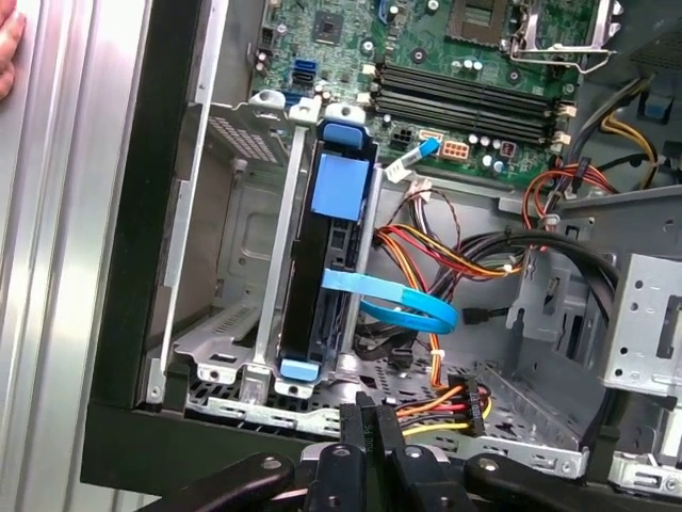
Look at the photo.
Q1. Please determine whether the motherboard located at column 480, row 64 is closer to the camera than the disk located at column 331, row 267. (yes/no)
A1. no

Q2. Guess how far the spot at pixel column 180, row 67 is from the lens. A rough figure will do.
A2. 16 cm

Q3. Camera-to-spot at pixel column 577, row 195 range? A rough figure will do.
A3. 29 cm

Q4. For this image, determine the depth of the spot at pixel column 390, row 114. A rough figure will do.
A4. 32 cm

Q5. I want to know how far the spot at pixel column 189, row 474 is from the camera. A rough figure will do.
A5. 17 cm

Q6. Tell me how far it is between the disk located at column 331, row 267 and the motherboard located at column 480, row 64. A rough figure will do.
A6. 22 cm

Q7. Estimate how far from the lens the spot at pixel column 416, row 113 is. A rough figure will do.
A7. 32 cm

